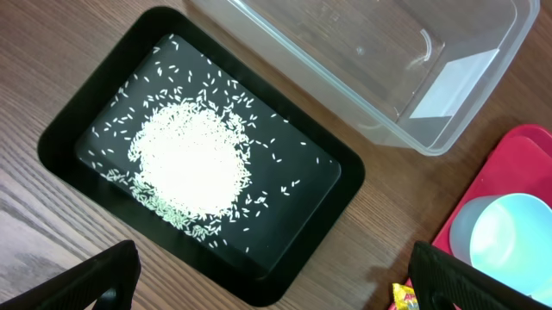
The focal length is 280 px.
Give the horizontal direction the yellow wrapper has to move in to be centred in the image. left
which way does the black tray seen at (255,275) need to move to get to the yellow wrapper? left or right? right
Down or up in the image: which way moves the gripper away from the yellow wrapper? up
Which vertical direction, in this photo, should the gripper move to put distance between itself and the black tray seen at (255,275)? up
